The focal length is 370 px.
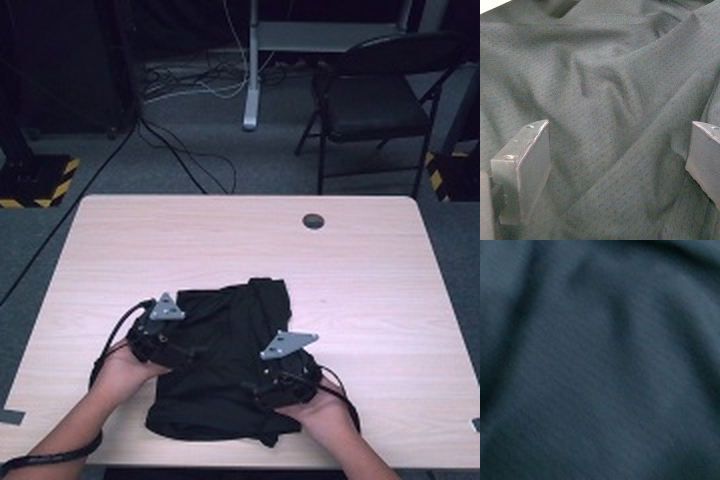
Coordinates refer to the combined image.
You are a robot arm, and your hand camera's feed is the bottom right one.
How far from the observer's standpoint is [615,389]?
14.2 cm

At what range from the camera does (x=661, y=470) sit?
121mm

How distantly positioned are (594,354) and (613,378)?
14 millimetres

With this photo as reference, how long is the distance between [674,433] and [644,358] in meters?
0.034

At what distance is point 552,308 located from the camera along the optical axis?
16.4cm

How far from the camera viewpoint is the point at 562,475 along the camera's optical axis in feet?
0.387

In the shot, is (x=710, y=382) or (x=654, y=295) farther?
(x=654, y=295)

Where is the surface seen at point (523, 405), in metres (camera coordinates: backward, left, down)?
(-0.137, 0.029, 0.017)

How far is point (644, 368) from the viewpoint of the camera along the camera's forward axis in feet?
0.484

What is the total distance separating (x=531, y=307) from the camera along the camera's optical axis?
0.536 ft

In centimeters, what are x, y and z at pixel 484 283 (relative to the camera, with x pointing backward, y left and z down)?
(-15.8, 5.1, -3.4)

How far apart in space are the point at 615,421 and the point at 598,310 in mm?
55

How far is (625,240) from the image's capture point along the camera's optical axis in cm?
18.1

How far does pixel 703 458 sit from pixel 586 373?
0.053 meters

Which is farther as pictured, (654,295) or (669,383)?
(654,295)

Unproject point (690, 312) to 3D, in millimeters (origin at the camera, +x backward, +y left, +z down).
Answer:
(-161, -37, -20)

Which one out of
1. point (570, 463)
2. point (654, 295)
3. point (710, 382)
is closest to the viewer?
point (570, 463)

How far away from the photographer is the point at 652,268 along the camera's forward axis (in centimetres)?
17.5

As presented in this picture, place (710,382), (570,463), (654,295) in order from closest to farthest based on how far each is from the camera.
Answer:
1. (570,463)
2. (710,382)
3. (654,295)

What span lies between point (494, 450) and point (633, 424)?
0.050m

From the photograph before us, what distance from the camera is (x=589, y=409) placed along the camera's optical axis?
0.444ft

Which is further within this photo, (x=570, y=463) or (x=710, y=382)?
(x=710, y=382)
